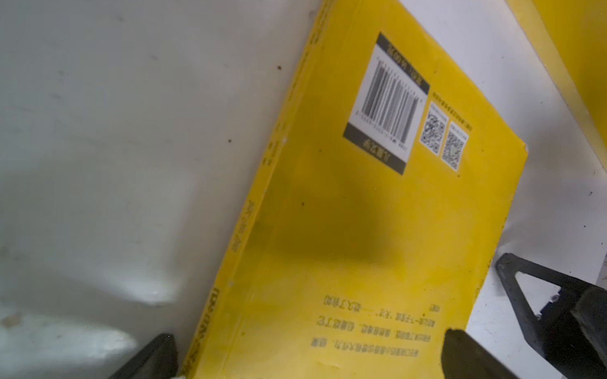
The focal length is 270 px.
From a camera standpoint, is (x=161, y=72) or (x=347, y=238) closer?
(x=161, y=72)

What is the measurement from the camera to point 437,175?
12.4 cm

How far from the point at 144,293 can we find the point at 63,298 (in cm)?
2.0

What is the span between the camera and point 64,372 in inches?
3.27

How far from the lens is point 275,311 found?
0.092m

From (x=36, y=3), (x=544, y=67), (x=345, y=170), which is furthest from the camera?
(x=544, y=67)

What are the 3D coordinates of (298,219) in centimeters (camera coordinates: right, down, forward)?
(-0.2, 0.9, 9.2)

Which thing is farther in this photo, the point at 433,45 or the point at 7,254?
the point at 433,45

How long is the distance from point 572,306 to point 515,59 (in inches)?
7.19

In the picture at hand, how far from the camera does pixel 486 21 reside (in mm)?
153

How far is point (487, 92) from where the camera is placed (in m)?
0.168

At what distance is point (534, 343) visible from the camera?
0.214m

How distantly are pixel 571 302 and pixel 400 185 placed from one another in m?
0.213

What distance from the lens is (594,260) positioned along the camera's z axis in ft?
1.550

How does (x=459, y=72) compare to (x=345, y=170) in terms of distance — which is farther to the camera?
(x=459, y=72)

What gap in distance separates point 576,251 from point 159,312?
0.533m

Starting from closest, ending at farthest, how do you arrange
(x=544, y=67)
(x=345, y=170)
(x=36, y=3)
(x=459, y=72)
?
(x=36, y=3) < (x=345, y=170) < (x=459, y=72) < (x=544, y=67)

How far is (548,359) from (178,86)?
30.2 cm

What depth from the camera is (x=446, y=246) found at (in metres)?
0.133

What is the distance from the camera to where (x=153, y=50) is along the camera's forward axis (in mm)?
77

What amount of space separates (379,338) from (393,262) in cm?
3.1

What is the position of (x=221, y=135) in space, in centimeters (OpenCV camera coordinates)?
(-2.7, -1.7, 9.2)

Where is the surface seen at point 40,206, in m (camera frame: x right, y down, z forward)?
(-0.067, 0.004, 0.072)
